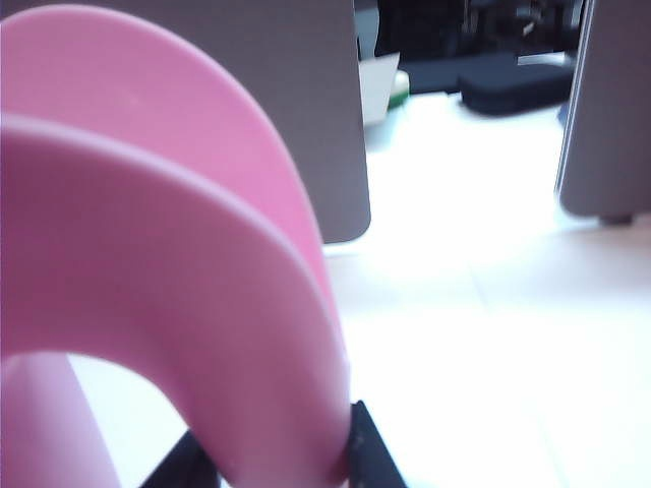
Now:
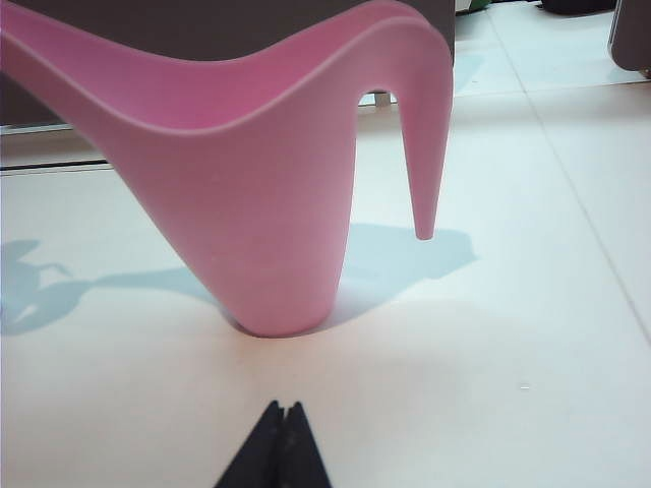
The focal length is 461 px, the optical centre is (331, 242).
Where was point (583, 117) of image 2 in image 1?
[538, 294]
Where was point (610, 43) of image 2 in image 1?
[559, 186]
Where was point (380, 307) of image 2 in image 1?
out of view
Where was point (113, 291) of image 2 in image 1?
out of view
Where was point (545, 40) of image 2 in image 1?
[474, 152]
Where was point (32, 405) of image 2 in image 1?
out of view
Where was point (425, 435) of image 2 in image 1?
out of view
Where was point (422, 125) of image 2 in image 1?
out of view
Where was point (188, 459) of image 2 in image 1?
out of view
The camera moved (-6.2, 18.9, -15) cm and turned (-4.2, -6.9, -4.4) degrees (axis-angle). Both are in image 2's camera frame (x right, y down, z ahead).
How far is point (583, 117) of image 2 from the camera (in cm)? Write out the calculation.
Same point in image 1: (538, 294)
Lens distortion: small
Without the rotation = (538, 294) rotated by (4.2, 6.9, 4.4) degrees = (603, 281)
Disparity in y = 281 - 117 = 164 px
Pixels from centre = 281 - 242 = 39 px
Depth = (focal length * move down - pixels from centre * move ahead) / disparity = (461 * 18.9 - 39 * (-15)) / 164 = (8712.9 - (-585)) / 164 = 9297.9 / 164 = 56.7 cm
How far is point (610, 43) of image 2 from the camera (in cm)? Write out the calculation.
Same point in image 1: (559, 186)
Lens distortion: small
Without the rotation = (559, 186) rotated by (4.2, 6.9, 4.4) degrees = (641, 167)
Disparity in y = 167 - 43 = 124 px
Pixels from centre = 167 - 242 = -75 px
Depth = (focal length * move down - pixels from centre * move ahead) / disparity = (461 * 18.9 - (-75) * (-15)) / 124 = (8712.9 - 1125) / 124 = 7587.9 / 124 = 61.2 cm
